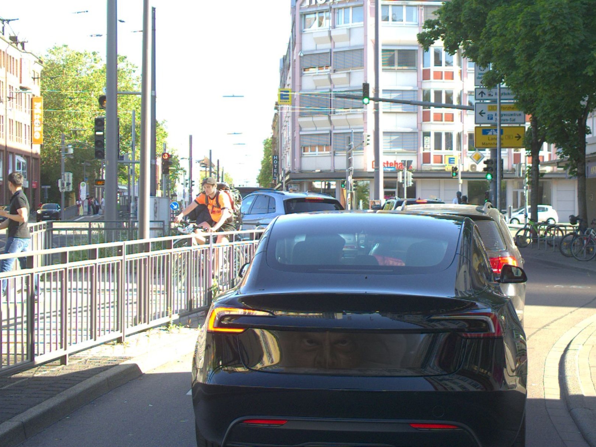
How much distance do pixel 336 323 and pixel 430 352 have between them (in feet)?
1.61

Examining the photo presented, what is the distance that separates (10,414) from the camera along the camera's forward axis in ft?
27.5

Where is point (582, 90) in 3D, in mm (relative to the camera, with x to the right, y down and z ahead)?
(7443, -3454, 33250)

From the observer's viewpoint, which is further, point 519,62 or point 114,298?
point 519,62

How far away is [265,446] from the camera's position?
6.46 metres

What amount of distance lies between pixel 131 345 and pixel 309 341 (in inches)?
219

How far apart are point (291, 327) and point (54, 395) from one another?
314 cm

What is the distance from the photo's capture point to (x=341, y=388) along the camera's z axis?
20.7ft

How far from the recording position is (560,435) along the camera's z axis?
848cm

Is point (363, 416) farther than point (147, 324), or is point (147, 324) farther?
point (147, 324)

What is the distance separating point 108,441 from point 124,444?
0.37 feet

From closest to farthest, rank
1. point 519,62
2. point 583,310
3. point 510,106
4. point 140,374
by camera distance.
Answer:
point 140,374 → point 583,310 → point 519,62 → point 510,106

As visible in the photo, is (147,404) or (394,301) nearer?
(394,301)

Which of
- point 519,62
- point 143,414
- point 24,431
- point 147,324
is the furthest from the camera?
point 519,62

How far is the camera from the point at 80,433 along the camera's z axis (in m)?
8.21

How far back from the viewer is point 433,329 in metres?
6.36

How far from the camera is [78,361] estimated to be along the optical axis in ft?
34.6

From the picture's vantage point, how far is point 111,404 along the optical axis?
30.6 feet

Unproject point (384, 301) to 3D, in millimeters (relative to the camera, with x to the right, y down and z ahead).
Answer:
(437, 391, 6408)

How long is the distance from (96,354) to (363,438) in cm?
537

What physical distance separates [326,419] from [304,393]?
0.57 feet

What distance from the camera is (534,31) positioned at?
92.6 feet

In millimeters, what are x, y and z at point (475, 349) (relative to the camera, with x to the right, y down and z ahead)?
(880, 620, 6306)
